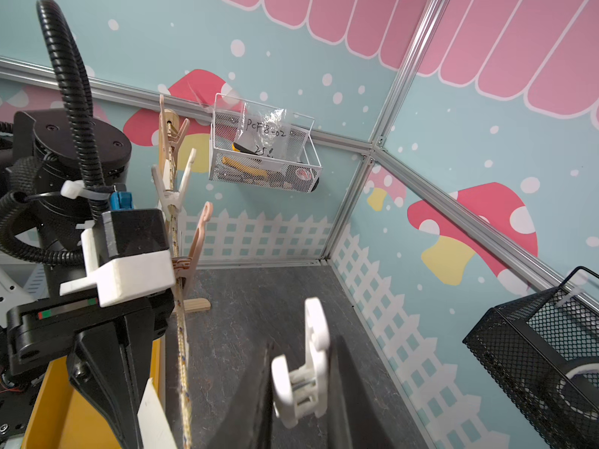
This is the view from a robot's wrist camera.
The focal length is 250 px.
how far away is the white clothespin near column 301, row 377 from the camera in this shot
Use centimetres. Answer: 8.5 centimetres
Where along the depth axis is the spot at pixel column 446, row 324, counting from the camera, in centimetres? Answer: 59.3 centimetres
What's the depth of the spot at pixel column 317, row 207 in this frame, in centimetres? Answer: 88.4 centimetres
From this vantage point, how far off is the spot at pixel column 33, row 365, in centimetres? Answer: 15.8 centimetres
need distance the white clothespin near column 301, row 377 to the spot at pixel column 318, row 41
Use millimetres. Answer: 678 millimetres
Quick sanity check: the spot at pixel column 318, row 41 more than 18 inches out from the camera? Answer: Yes
